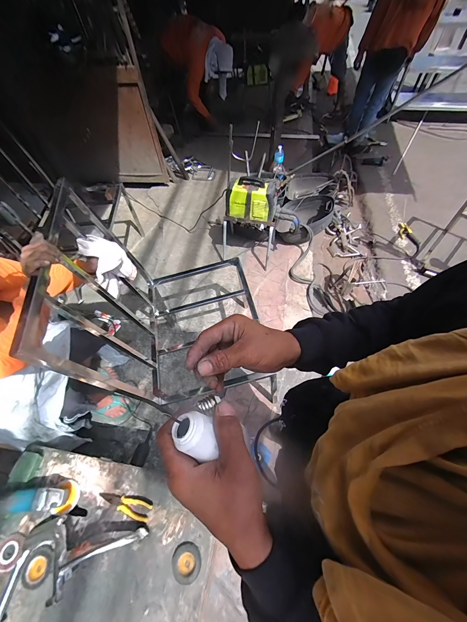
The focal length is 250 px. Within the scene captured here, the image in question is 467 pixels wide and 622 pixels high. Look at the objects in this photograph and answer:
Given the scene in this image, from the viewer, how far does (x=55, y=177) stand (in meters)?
2.03

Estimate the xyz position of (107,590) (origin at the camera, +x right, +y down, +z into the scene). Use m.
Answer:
(-0.354, 0.786, 0.707)

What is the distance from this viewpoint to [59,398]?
92.3 centimetres

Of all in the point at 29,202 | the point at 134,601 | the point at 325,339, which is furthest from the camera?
the point at 29,202

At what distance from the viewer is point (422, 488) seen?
15.8 centimetres

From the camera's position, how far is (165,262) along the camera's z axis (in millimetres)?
1831

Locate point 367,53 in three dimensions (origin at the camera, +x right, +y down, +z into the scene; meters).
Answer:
(0.929, -1.789, 1.754)

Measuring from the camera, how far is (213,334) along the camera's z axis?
298 millimetres

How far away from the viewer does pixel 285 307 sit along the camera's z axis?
5.251 feet

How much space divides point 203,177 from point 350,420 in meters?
2.44

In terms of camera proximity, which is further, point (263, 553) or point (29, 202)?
point (29, 202)

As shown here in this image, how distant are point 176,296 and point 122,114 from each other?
4.039ft

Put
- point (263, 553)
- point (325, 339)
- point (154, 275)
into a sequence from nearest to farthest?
point (263, 553) < point (325, 339) < point (154, 275)

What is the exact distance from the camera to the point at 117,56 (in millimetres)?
1399

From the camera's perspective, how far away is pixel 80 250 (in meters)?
0.80

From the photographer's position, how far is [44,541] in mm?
750

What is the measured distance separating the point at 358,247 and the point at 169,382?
1.67m

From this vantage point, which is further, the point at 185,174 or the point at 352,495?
the point at 185,174

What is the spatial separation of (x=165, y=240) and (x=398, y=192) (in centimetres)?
196.3

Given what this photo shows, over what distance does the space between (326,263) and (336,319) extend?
1707mm

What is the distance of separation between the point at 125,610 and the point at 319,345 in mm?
933

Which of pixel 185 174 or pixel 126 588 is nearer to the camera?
pixel 126 588

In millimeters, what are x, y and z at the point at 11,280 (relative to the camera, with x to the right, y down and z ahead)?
(-745, -101, 846)
